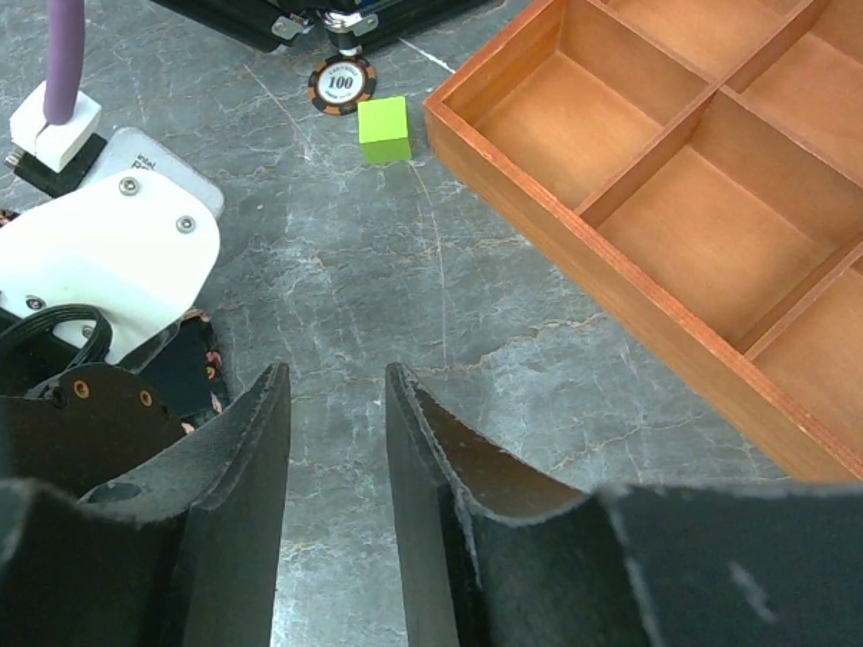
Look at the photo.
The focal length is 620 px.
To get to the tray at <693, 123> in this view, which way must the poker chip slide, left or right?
right
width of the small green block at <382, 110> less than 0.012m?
nope
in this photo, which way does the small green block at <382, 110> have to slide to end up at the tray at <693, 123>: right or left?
right
